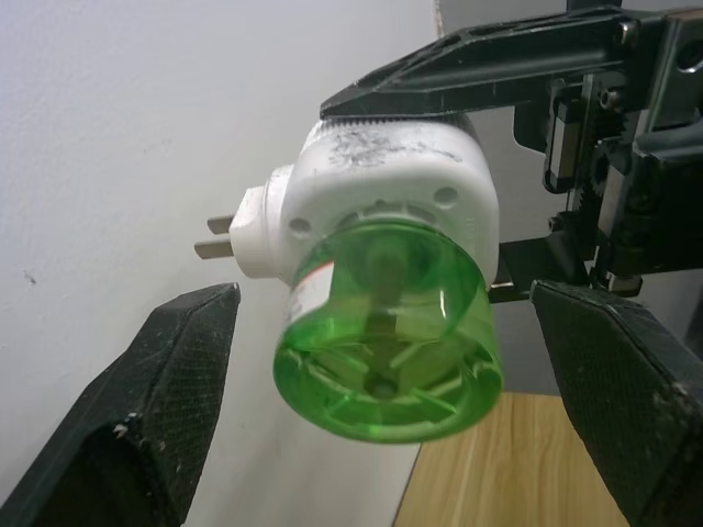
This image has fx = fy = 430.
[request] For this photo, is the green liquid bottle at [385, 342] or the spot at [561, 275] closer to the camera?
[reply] The green liquid bottle at [385, 342]
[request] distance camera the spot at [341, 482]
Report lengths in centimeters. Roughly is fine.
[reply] 29 cm
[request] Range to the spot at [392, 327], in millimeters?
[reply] 73 mm
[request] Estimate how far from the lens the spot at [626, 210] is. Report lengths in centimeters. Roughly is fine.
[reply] 10 cm
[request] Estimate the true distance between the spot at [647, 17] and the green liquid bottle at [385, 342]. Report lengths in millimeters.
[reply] 85 mm
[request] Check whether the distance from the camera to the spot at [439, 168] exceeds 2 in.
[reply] Yes
